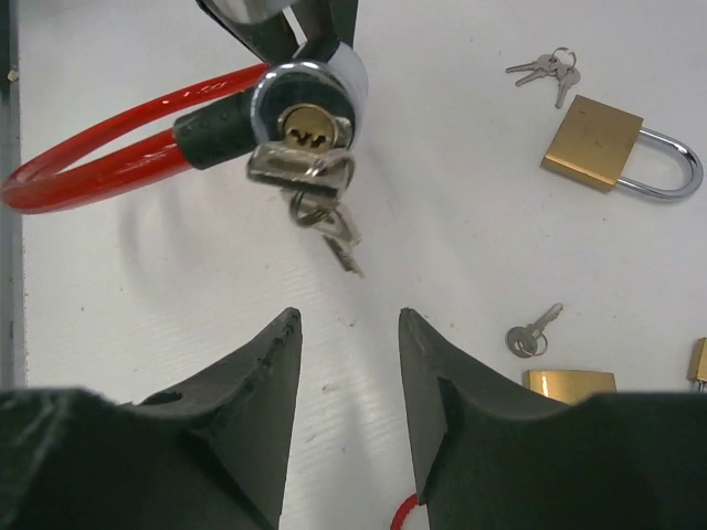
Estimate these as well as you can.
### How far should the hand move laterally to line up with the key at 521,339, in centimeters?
right by 10.4 centimetres

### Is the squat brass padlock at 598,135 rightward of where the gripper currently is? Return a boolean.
true

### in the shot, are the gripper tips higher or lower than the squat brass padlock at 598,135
lower

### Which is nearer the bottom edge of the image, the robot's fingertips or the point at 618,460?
the point at 618,460

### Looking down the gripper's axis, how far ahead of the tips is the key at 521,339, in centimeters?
5.2 centimetres

